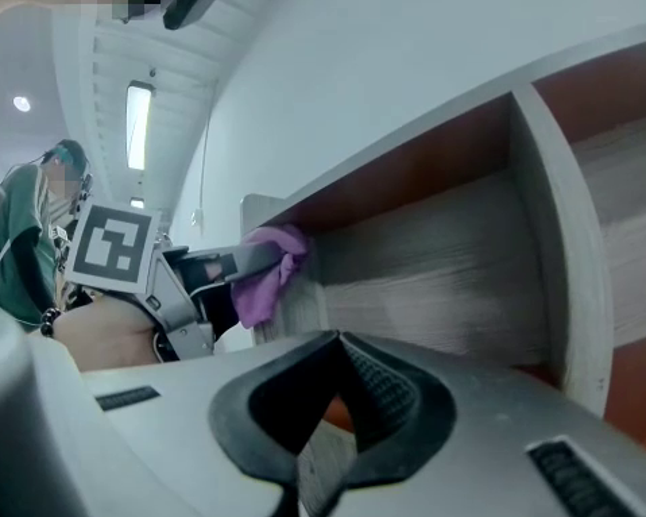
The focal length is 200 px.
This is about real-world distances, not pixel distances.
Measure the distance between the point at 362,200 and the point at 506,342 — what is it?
217 mm

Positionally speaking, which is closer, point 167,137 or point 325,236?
point 325,236

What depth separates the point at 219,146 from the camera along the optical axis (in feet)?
2.989

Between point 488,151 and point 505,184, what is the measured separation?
0.228 feet

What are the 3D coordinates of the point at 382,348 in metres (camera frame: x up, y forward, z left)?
(-0.042, 0.088, -0.026)

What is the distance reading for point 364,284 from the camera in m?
0.291

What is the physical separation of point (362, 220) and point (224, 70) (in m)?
1.758

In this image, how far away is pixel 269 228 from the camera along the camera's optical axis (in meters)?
0.233

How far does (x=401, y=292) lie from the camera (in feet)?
0.820

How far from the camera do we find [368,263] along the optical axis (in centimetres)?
28.4

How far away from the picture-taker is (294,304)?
310 mm

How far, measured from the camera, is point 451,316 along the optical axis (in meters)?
0.205

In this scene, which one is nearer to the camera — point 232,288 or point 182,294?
point 182,294

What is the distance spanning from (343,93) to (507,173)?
1.036 ft

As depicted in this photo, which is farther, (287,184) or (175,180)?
(175,180)

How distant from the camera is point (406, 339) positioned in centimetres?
24.6

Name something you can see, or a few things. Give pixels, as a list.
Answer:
- vertical divider [565, 280]

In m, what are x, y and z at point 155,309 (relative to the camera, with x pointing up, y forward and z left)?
(-0.039, 0.122, 0.117)
